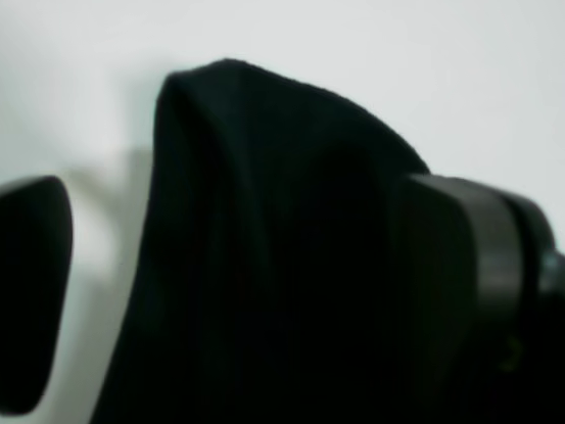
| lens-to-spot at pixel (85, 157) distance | 7 inches. |
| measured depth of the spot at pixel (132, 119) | 7 inches. |
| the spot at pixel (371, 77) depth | 6 inches. |
